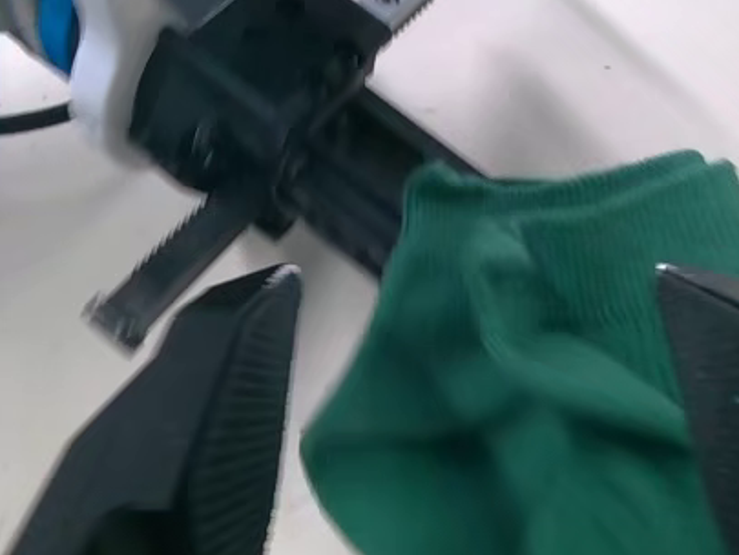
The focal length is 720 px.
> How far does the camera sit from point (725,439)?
around 3.2 inches
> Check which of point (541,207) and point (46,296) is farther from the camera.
point (46,296)
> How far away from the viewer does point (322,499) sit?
around 5.6 inches
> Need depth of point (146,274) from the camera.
around 6.2 inches
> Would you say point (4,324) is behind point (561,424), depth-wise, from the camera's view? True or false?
true
